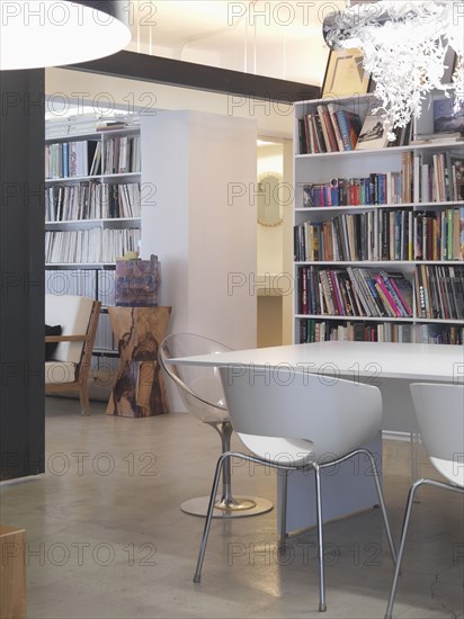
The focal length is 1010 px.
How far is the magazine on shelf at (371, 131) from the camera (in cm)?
714.8
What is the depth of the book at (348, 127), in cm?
725.4
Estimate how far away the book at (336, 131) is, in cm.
729.3
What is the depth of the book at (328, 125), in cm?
733.2
